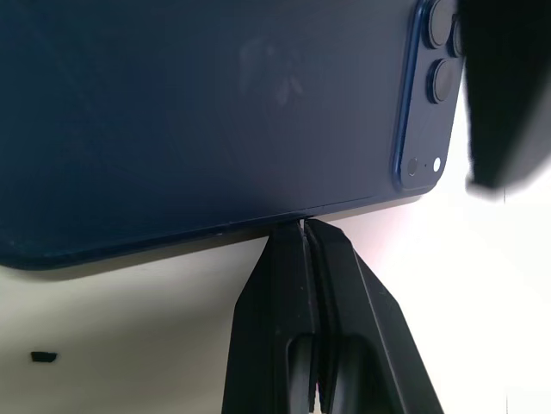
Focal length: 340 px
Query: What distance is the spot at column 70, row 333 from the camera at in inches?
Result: 2.8 in
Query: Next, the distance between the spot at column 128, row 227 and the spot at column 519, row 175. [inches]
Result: 3.0 in
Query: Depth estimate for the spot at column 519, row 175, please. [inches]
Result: 2.5 in
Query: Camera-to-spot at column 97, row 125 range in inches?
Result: 2.4 in
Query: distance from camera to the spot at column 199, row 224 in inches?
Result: 3.0 in
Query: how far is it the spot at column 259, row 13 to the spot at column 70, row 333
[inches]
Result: 3.1 in
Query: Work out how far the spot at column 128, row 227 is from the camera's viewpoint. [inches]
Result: 2.7 in
